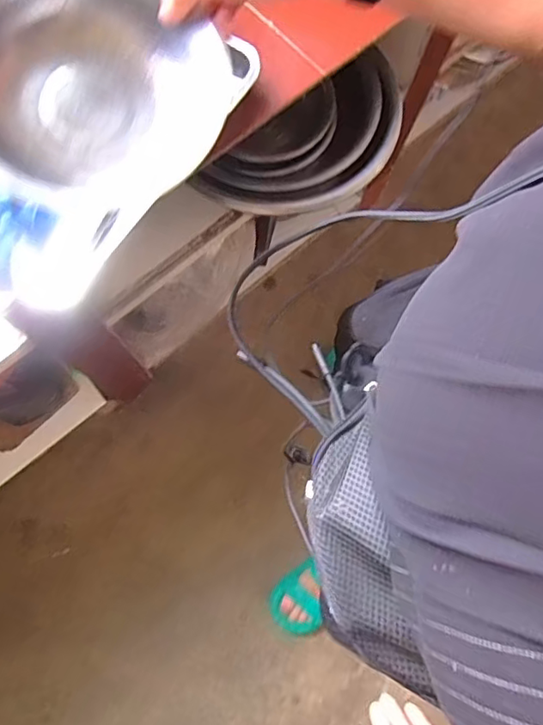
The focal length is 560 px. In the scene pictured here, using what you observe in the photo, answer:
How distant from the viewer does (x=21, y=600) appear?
132.4cm

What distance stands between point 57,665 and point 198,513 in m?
0.450

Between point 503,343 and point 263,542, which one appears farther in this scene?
point 263,542

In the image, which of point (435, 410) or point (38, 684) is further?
point (38, 684)

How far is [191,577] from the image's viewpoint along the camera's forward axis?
1.370 meters

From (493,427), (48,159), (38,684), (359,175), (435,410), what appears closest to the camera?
(493,427)

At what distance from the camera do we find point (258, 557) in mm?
1379

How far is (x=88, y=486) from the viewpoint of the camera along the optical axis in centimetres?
140.7

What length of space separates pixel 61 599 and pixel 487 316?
1.378m

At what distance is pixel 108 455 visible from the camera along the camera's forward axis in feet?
4.668

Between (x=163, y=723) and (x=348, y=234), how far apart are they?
130.8cm

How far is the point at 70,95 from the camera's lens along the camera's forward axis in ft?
1.372

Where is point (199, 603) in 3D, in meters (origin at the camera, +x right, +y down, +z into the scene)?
(-0.172, 0.551, 1.354)

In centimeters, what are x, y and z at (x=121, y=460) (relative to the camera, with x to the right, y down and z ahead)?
(-38.3, 24.4, 142.7)

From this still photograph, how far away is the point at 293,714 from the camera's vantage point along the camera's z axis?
1306 millimetres

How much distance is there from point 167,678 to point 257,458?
1.690 ft

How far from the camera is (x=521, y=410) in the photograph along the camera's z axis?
19.9 centimetres

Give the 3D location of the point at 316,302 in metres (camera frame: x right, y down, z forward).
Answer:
(0.113, -0.161, 1.469)

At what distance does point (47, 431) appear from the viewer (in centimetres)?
128.0

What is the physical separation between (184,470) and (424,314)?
49.29 inches

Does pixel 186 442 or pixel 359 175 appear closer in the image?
pixel 359 175

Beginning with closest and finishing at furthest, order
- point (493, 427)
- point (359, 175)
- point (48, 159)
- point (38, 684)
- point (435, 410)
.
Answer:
1. point (493, 427)
2. point (435, 410)
3. point (48, 159)
4. point (359, 175)
5. point (38, 684)

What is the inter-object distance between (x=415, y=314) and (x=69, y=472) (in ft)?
4.340
